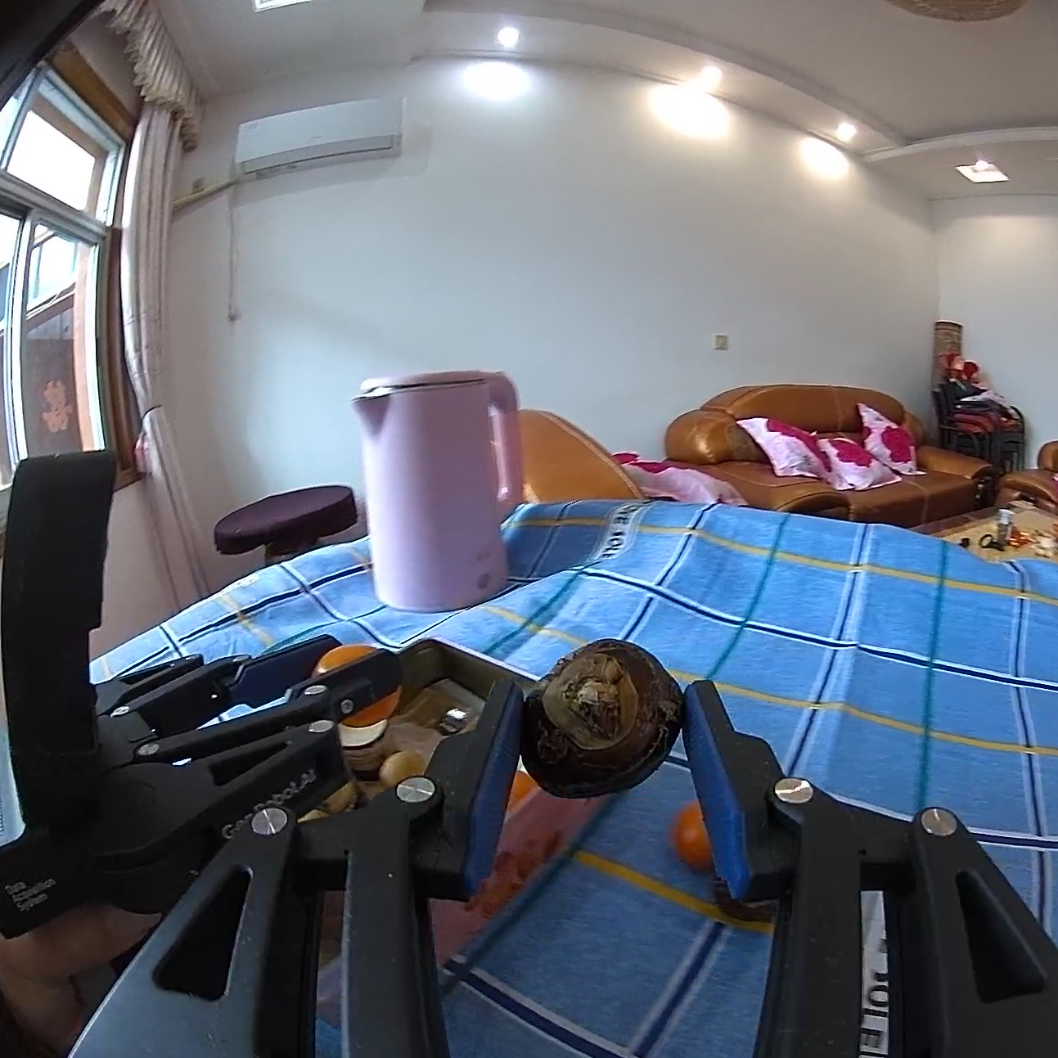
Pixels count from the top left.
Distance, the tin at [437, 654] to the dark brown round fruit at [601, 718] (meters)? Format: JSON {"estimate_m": 0.232}
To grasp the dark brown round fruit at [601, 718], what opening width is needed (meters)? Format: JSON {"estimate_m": 0.041}
